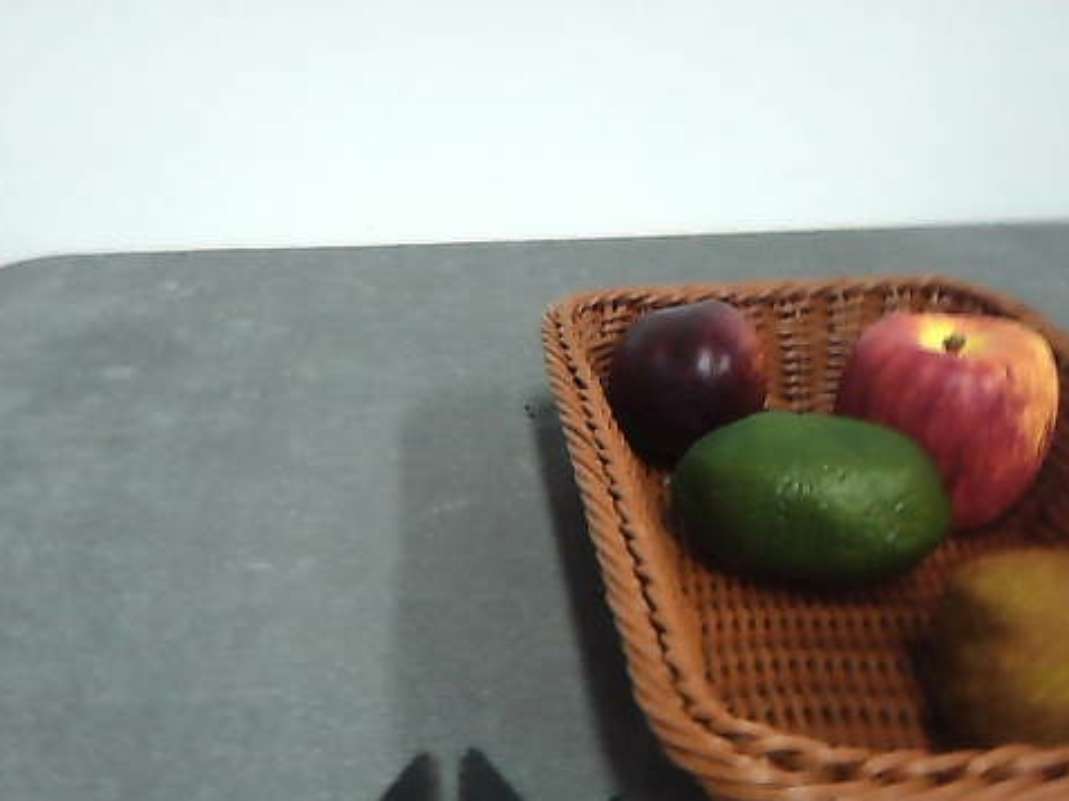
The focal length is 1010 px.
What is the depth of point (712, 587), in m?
0.342
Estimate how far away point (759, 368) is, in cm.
39.0
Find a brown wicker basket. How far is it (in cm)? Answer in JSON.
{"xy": [774, 692], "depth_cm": 29.8}
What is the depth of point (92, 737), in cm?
30.0
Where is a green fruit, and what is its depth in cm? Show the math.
Location: (788, 497)
Edges: (807, 580), (816, 414)
Span in the image = sqrt((816 - 807)**2 + (580 - 414)**2) = 166 px
Physical span ~ 5.4 cm
Distance from the camera = focal length * physical span / span in the image = 1010 * 5.4 / 166 = 32.9 cm
